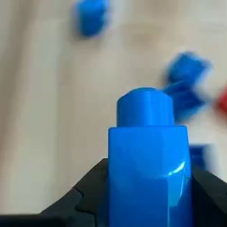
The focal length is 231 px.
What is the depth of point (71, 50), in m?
0.248
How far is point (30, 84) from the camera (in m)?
0.223
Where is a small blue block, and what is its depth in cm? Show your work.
Pixel: (149, 178)
Edge pixels: (108, 158), (189, 157)
Apparent span = √((189 − 108)² + (158 − 157)²) = 81 px
Actual span ≈ 3.0 cm
Distance from the camera = focal length × actual span ÷ apparent span = 231 × 3.0 ÷ 81 = 8.6 cm
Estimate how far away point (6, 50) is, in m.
0.238
